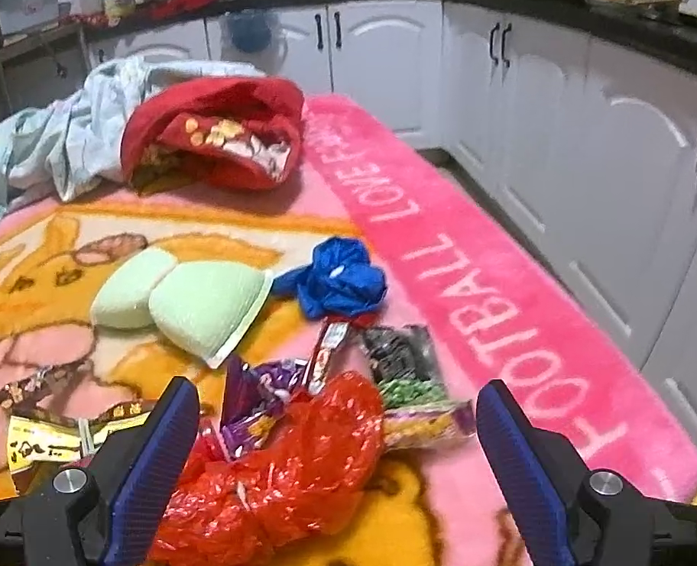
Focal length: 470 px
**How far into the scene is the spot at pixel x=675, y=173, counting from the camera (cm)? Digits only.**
63.7

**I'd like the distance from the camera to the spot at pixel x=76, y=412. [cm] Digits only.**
26.7

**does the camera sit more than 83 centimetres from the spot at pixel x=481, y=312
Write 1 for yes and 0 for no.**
0

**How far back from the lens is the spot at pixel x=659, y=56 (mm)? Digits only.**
594

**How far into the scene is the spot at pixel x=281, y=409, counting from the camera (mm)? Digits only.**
254

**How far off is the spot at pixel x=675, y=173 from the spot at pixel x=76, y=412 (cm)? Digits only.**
86.6

